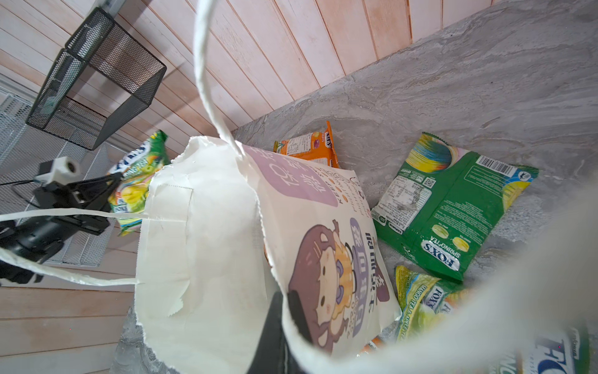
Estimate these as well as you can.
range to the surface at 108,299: 63.5 centimetres
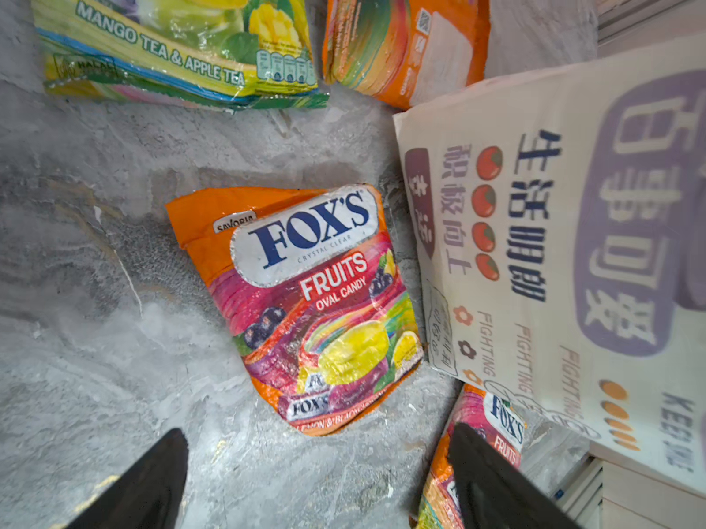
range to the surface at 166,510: 7.4 centimetres
